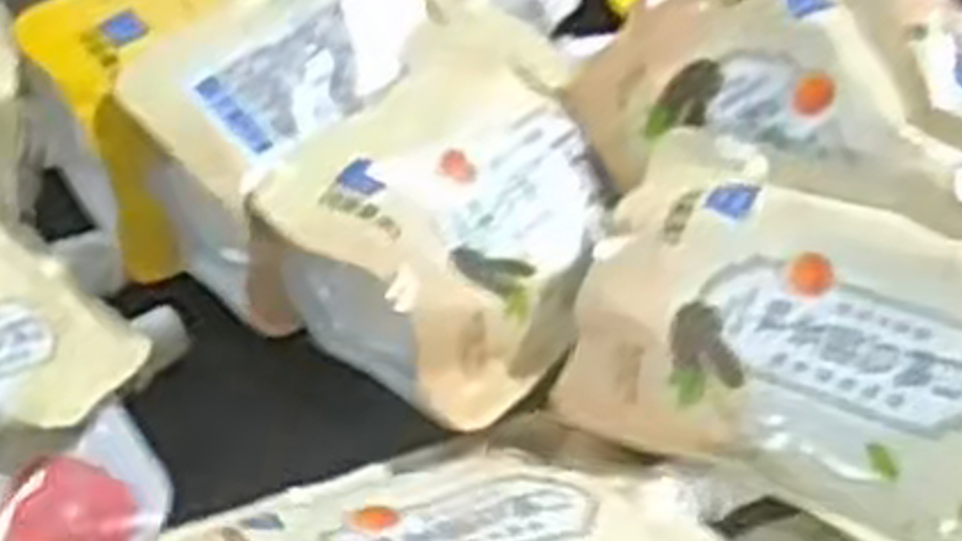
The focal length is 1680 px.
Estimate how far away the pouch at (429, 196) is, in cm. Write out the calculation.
Endpoints: (284, 295), (561, 56)
Actual span ≈ 9.8 cm
Span in pixels = √((561 − 284)² + (295 − 56)²) = 366 px
Depth = focal length × actual span ÷ span in pixels = 1680 × 9.8 ÷ 366 = 45.0 cm
